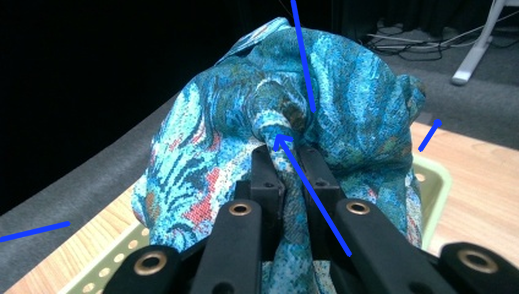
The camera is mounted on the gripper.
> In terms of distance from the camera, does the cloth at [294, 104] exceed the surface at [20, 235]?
No.
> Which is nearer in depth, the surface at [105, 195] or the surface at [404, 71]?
surface at [105, 195]
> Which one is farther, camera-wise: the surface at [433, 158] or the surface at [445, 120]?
surface at [445, 120]
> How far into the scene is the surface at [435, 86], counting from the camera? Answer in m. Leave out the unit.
1.41
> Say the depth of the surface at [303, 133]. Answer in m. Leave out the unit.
0.11
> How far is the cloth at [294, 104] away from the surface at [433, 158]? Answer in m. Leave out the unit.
0.31
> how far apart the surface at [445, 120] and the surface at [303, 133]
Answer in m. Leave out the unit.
1.42
